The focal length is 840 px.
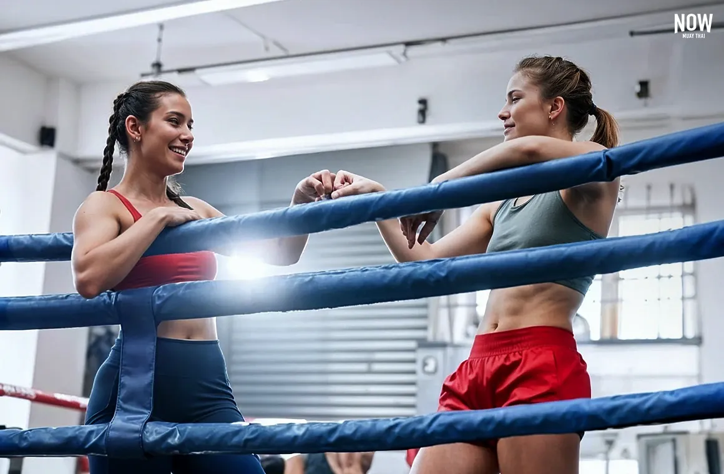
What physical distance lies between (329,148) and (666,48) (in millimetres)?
2369

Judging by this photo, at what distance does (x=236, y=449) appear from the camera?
4.55 feet

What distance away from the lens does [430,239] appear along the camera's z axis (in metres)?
5.97

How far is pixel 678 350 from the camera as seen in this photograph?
530 centimetres

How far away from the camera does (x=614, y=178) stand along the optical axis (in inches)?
50.7

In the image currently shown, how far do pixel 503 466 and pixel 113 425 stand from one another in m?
0.69

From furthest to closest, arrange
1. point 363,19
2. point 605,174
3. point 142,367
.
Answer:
1. point 363,19
2. point 142,367
3. point 605,174

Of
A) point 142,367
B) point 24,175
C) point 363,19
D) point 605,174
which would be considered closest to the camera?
point 605,174

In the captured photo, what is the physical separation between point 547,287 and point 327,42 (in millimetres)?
4449

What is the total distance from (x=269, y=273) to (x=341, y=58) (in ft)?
6.08

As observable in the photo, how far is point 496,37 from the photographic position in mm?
5312

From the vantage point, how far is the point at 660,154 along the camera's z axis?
4.07 ft

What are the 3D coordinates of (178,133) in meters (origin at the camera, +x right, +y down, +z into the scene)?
(-0.42, -0.24, 1.90)

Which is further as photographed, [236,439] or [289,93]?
[289,93]

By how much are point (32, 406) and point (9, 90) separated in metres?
2.31

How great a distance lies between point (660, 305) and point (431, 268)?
460 centimetres

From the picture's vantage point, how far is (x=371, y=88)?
5934mm

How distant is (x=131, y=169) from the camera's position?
6.23 ft

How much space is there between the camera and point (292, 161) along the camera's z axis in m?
6.91

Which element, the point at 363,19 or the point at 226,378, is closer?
the point at 226,378

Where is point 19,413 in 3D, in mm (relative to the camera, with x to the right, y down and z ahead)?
(-2475, 1279, 6043)

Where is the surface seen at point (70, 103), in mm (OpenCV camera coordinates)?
(-2285, -1046, 6559)
